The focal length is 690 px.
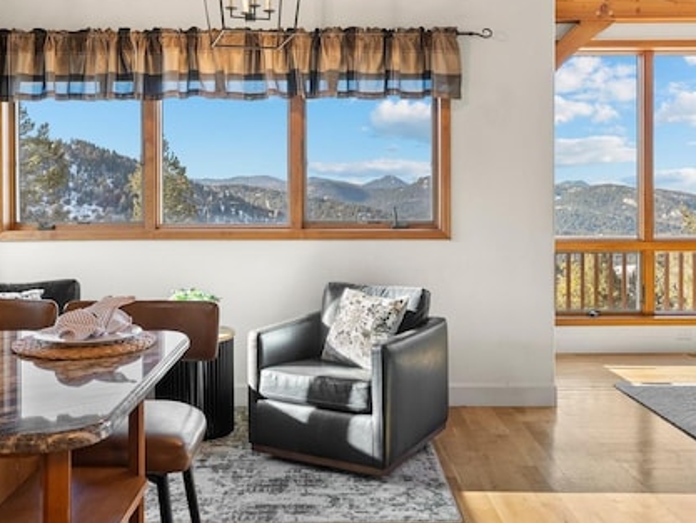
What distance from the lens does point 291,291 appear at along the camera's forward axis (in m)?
4.55

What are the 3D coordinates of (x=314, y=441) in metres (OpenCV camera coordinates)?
(-0.17, 0.88, 3.43)

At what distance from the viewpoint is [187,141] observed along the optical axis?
15.0ft

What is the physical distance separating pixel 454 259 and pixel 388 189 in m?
0.65

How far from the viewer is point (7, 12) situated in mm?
4335

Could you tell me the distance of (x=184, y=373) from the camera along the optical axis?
3.78m

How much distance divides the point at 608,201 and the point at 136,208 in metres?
4.06

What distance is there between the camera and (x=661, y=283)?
6.29m

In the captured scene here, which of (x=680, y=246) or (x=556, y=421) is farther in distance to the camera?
(x=680, y=246)

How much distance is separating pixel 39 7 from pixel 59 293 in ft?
6.13

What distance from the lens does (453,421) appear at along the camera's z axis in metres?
4.25

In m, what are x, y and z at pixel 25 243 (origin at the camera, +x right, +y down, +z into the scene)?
(-2.11, -0.12, 4.45)

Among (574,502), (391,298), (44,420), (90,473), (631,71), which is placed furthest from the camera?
(631,71)

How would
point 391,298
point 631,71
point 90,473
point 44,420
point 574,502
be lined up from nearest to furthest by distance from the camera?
point 44,420, point 90,473, point 574,502, point 391,298, point 631,71

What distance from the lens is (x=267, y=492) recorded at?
3174 mm

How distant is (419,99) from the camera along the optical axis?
4.48m

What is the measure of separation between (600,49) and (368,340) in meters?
3.84

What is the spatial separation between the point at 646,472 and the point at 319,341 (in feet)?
5.89

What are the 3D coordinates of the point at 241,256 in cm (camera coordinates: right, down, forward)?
(-70, -3, 452)

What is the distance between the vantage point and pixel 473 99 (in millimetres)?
4476

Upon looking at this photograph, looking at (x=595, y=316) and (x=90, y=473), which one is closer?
(x=90, y=473)

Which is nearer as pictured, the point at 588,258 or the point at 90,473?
the point at 90,473

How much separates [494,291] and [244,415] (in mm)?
1789
